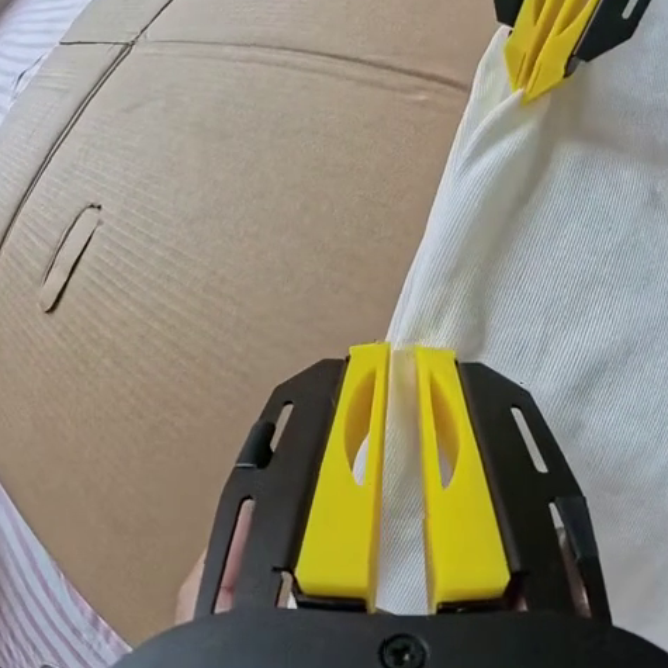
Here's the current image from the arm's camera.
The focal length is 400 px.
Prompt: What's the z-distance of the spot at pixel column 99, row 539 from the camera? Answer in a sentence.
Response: Along the camera's viewing axis, the spot at pixel column 99, row 539 is 0.306 m out.

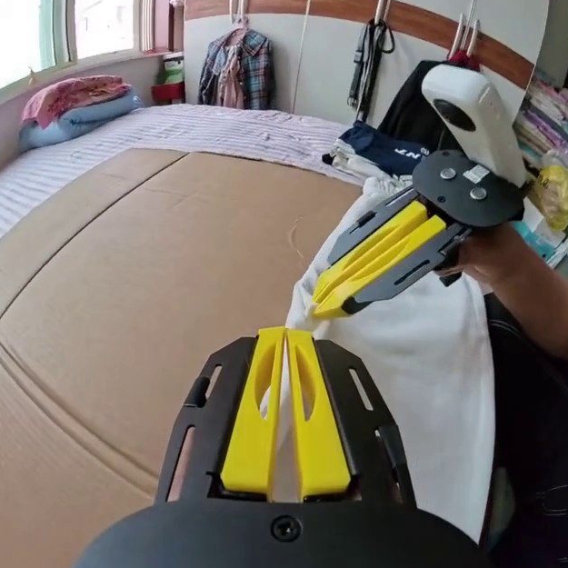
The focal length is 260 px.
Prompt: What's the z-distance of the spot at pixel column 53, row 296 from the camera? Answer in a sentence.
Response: Along the camera's viewing axis, the spot at pixel column 53, row 296 is 0.364 m out.

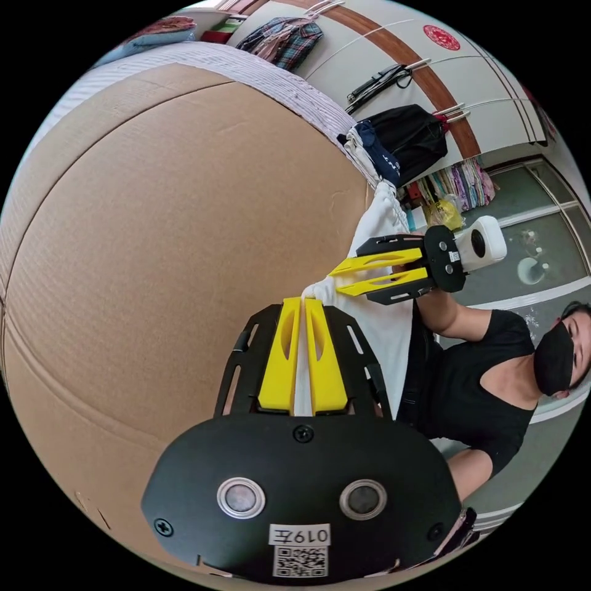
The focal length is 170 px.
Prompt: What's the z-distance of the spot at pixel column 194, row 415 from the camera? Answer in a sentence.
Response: Along the camera's viewing axis, the spot at pixel column 194, row 415 is 0.153 m out.

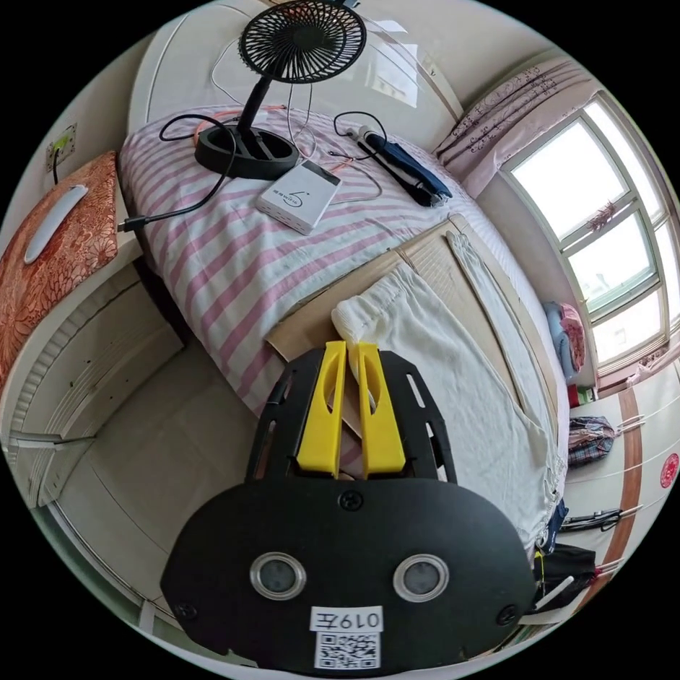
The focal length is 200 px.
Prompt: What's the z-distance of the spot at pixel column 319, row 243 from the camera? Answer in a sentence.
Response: Along the camera's viewing axis, the spot at pixel column 319, row 243 is 0.356 m out.

